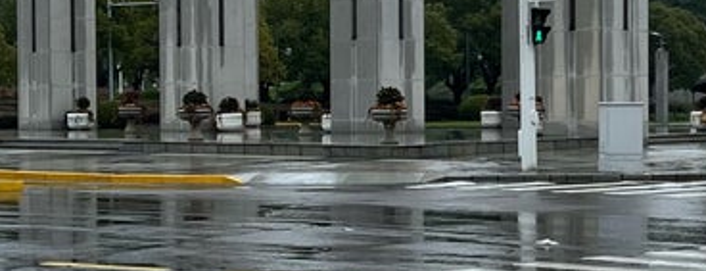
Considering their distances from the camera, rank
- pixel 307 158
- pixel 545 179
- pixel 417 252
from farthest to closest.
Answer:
pixel 307 158 > pixel 545 179 > pixel 417 252

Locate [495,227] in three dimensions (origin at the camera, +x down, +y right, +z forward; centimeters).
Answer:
(114, 177, 1977)

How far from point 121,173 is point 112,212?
9315mm

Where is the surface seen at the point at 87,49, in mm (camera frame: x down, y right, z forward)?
(-3281, -10098, 60296)

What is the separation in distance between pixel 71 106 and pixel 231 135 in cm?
1252

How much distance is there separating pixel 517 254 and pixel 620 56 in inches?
1339

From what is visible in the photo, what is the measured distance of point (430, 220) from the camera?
2103cm

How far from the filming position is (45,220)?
2100cm

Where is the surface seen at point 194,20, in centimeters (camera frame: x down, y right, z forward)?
(-398, -547, 5486)

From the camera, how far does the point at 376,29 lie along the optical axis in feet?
166

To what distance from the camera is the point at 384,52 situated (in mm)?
50562

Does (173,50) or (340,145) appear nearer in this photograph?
(340,145)

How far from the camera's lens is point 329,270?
47.7ft

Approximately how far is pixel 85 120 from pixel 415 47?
46.1 ft

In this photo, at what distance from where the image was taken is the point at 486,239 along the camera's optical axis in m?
18.1

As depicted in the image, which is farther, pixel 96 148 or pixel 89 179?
pixel 96 148

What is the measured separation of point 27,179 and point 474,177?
9067 mm

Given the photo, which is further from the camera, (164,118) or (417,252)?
(164,118)

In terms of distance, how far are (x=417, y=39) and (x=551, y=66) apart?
4425 mm

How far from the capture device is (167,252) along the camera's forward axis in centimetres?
1625

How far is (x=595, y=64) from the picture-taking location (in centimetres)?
4941

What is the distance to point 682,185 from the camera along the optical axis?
2934 centimetres

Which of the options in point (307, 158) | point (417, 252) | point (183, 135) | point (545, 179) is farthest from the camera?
point (183, 135)
